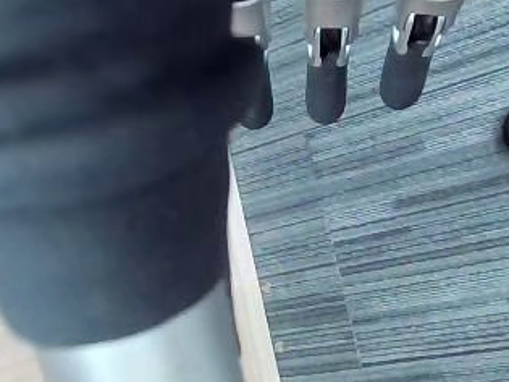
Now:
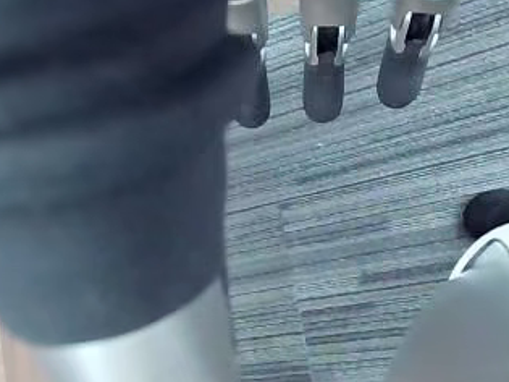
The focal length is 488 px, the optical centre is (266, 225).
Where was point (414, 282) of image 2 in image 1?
[452, 202]
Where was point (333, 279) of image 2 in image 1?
[366, 206]
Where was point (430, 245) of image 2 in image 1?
[468, 162]
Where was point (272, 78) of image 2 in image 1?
[292, 1]
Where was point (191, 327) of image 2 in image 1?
on the gripper
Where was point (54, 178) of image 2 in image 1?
on the gripper
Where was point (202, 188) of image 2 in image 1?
on the gripper
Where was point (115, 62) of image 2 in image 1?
on the gripper
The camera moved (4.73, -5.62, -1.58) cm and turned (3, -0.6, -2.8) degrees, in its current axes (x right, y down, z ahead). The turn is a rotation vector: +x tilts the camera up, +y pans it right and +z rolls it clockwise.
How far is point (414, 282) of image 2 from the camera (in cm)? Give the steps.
In image 1: (452, 202)
Lens distortion: small
With the camera's turn undone = (452, 202) rotated by (-3, 0.6, 2.8) degrees = (458, 237)
Parallax in y = 237 - 282 = -45 px
Pixels from centre = 237 - 225 = 12 px
Depth = (focal length * move down - pixels from centre * move ahead) / parallax = (488 * (-5.62) - 12 * (-1.58)) / (-45) = (-2742.56 - (-18.96)) / (-45) = -2723.6 / (-45) = 60.5 cm
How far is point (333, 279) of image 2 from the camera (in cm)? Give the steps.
In image 1: (366, 206)
Lens distortion: small
With the camera's turn undone = (366, 206) rotated by (-3, 0.6, 2.8) degrees = (371, 237)
Parallax in y = 237 - 279 = -42 px
Pixels from centre = 237 - 225 = 12 px
Depth = (focal length * move down - pixels from centre * move ahead) / parallax = (488 * (-5.62) - 12 * (-1.58)) / (-42) = (-2742.56 - (-18.96)) / (-42) = -2723.6 / (-42) = 64.8 cm
